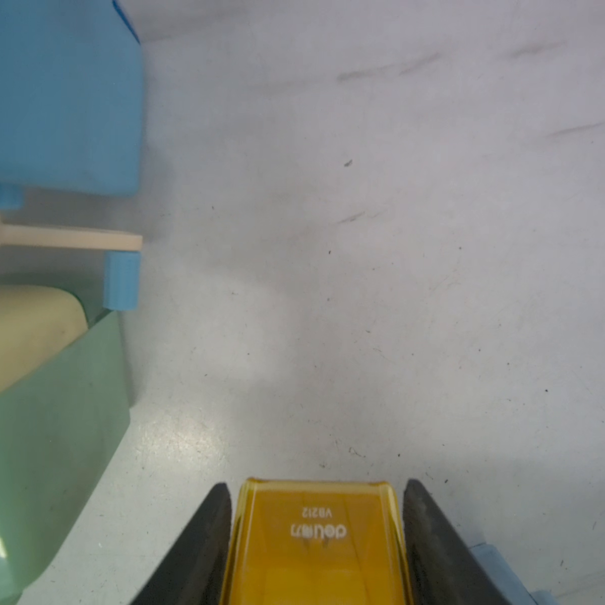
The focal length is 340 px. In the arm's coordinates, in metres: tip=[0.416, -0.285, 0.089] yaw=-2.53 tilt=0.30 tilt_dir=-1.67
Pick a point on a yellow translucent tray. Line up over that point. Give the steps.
Yellow translucent tray: at (316, 544)
Where the gripper would land: (304, 496)
Error right in the picture ≈ -0.001 m
Error up in the picture ≈ 0.007 m (as if seen from straight overhead; perspective puts the point's pixel below the landing spot)
Picture right, in the arm's axes = (cos(yaw), sin(yaw)) = (cos(-2.53), sin(-2.53)) = (-0.819, -0.574)
Picture up, in the arm's axes = (-sin(yaw), cos(yaw)) = (0.574, -0.819)
Move = error right × picture right + error up × picture up = -0.001 × (-0.819, -0.574) + 0.007 × (0.574, -0.819) = (0.005, -0.005) m
Goal = tip + move = (0.416, -0.285) + (0.005, -0.005) = (0.421, -0.290) m
Distance to move = √(0.005² + (-0.005)²) = 0.007 m
Lined up before the move (within 0.02 m)? 0.007 < 0.02, so yes
